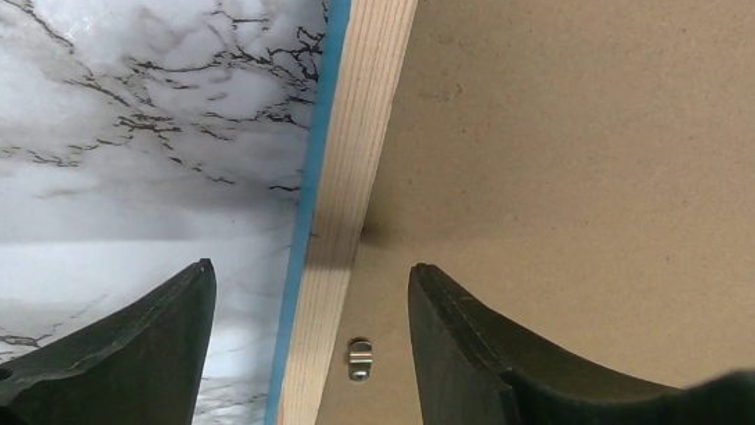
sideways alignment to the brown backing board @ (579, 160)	8.0 centimetres right
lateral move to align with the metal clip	1.4 centimetres right
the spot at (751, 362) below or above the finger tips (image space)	below
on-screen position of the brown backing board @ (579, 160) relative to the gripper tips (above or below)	above
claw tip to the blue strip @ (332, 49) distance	6.0 centimetres
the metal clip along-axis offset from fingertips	0.6 centimetres
